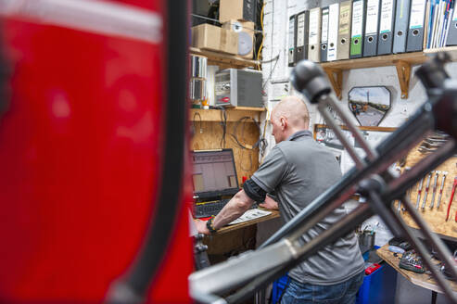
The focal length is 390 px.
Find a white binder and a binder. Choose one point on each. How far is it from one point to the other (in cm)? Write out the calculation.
White binder: at (314, 35), depth: about 223.4 cm
Binder: at (324, 34), depth: about 219.9 cm
Difference across the image: about 5.0 cm
Depth difference = 223.4 - 219.9 = 3.5 cm
Distance = sqrt(difference across the image^2 + depth difference^2) = sqrt(5.0^2 + 3.5^2) = 6.1 cm
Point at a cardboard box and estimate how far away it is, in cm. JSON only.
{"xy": [214, 39], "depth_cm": 230.5}
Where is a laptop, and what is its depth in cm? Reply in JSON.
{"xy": [213, 181], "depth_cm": 245.5}
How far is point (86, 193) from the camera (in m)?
0.763
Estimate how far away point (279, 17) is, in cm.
265.1
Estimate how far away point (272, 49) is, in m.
2.703
